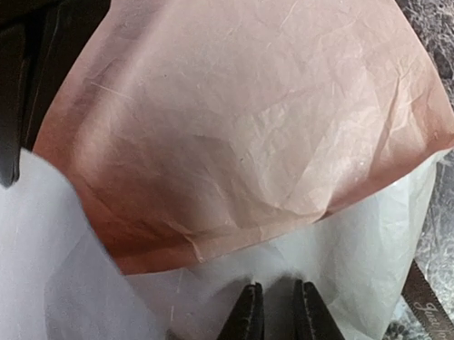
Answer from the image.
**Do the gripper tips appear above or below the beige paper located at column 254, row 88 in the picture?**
below

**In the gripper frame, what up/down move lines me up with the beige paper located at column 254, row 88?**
2 in up

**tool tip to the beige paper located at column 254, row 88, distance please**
3 in

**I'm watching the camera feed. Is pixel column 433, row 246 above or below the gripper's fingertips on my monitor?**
above

